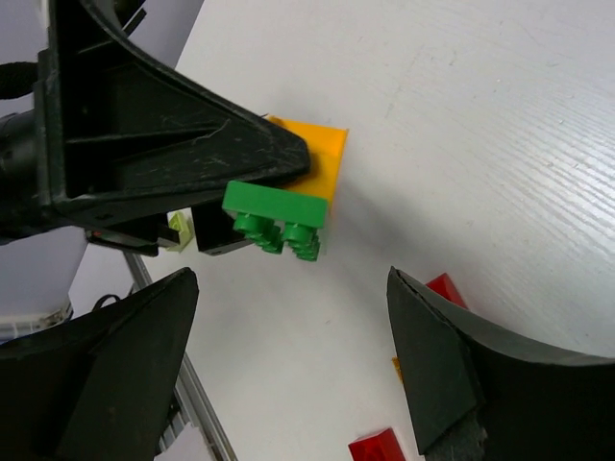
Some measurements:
How far should you strafe to line up with the green lego at (x=255, y=206), in metres?
My estimate is 0.01 m left.

